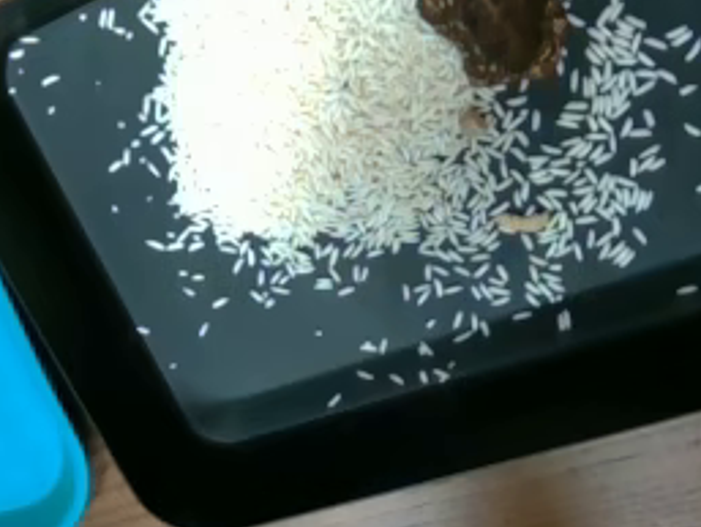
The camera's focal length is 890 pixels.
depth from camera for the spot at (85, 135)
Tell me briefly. Roughly 28.6 cm from the viewpoint.
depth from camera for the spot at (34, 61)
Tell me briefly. Roughly 27.7 cm from the viewpoint.
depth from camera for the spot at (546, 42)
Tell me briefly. Roughly 25.1 cm from the viewpoint.
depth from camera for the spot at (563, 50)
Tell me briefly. Roughly 26.7 cm from the viewpoint.
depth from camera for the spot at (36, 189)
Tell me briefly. Roughly 29.0 cm from the viewpoint.
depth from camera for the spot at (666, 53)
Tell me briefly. Roughly 26.7 cm from the viewpoint.
